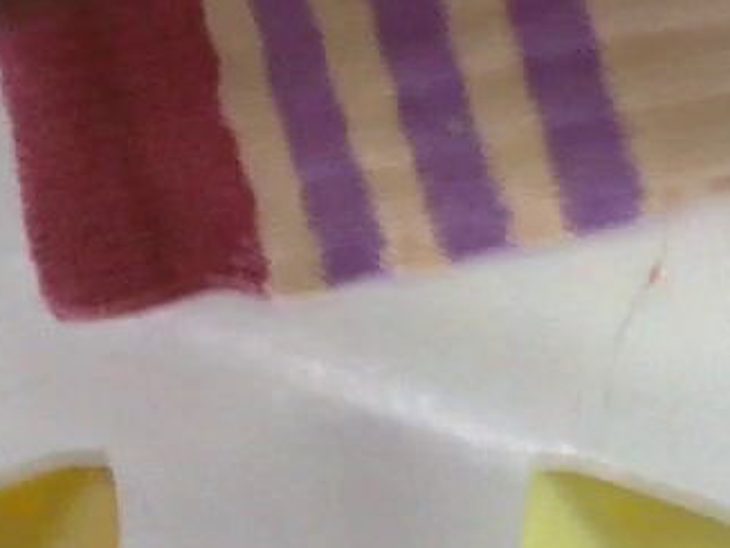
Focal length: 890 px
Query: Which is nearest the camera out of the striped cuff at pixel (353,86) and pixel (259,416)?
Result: striped cuff at pixel (353,86)
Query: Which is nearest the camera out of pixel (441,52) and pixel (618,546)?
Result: pixel (618,546)
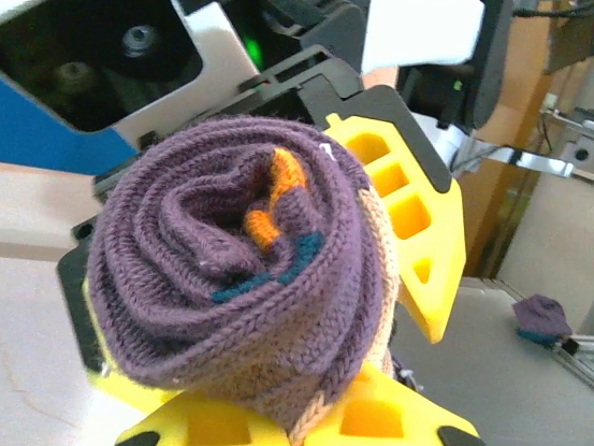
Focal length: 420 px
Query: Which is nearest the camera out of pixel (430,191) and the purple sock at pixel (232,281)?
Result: purple sock at pixel (232,281)
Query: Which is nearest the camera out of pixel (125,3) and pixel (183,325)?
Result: pixel (183,325)
